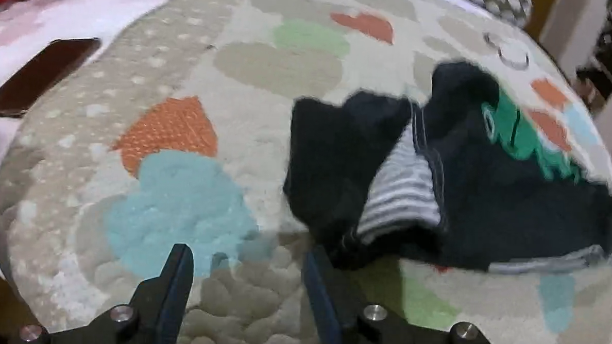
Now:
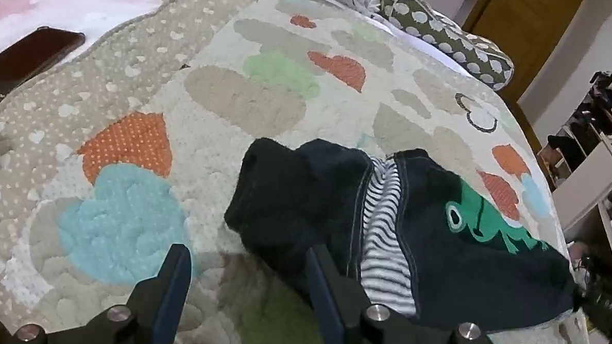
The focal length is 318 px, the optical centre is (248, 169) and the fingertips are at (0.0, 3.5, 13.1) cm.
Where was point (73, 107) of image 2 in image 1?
[102, 105]
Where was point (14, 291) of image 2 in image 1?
[66, 308]
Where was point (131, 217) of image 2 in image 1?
[183, 205]
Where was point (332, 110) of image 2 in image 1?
[369, 64]
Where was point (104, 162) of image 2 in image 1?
[144, 153]
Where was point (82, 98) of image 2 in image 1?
[109, 95]
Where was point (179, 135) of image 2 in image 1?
[219, 112]
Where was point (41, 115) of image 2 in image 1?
[69, 119]
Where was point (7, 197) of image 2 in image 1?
[45, 209]
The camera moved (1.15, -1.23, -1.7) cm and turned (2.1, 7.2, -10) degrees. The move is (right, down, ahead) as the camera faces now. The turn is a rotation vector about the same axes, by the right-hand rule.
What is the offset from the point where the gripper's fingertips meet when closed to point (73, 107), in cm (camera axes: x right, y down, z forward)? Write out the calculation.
Same point in image 1: (102, 105)
Lens distortion: large, but it has little effect on this depth
Corrected for the turn = (102, 105) rotated by (-2.1, -7.2, 10) degrees = (66, 84)
Parallax in y = 84 - 107 = -23 px
Pixels from centre = 84 - 169 = -85 px
Depth = (focal length · move down - pixels from centre · move ahead) / parallax = (318 · (-1.23) - (-85) · (-1.7)) / (-23) = (-391.14 - 144.5) / (-23) = -535.64 / (-23) = 23.3 cm
Right of the camera ≈ -14.6 cm
Down from the camera ≈ -5.2 cm
Offset = (right, down, depth) - fingertips = (-14.6, -5.2, 23.3) - (0.0, 3.5, 13.1) = (-14.6, -8.7, 10.2) cm
Is that point where the fingertips would close? no
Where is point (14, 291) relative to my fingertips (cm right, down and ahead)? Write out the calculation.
Same point in image 1: (66, 308)
Lens distortion: too large to triangulate
Depth ≈ 14.5 cm
Right of the camera ≈ -14.4 cm
Down from the camera ≈ 7.5 cm
Offset = (right, down, depth) - fingertips = (-14.4, 7.5, 14.5) - (0.0, 3.5, 13.1) = (-14.4, 4.0, 1.4) cm
Is that point where the fingertips would close? no
